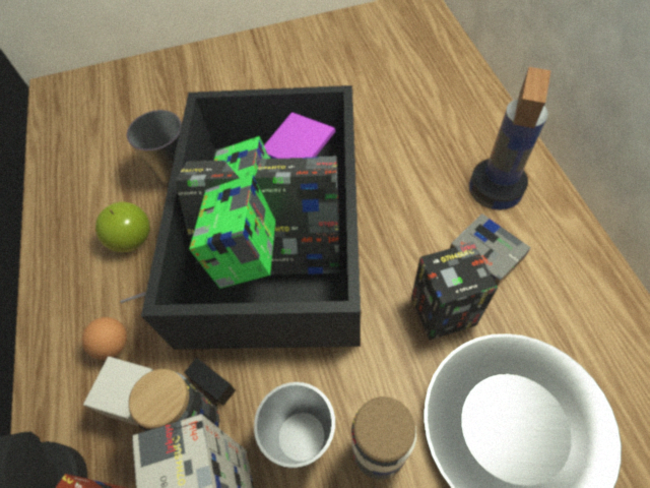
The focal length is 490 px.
Compute the norm of the vector from the cup at pixel (294, 424) to the block at pixel (209, 381). Tell me briefly.
Approximately 12.0 centimeters.
Please tell me the depth of the ball at pixel (104, 338) as seen from the camera. Answer in a sentence.
I'd estimate 64.1 centimeters.
Ranking the spot at (517, 17) and the block at pixel (209, 381) by distance from the camera, which comes out farther? Tell me briefly.
The spot at (517, 17).
Who's closer to the camera, the box at pixel (452, 290) or the spot at (111, 229)? Tell me briefly.
The box at pixel (452, 290), by the look of it.
Could you estimate how far the spot at (108, 447) is from the camera? Answer in a sentence.
Its depth is about 62.0 centimeters.
Determine whether the spot at (295, 241) is positioned farther from the camera than the spot at (134, 441).
Yes
Is the cup at pixel (294, 424) more than 50 centimeters from where the picture was taken?
Yes
Order the spot at (456, 476) and the spot at (310, 122) by distance to the camera: which is closest? Answer in a sentence.
That's the spot at (456, 476).
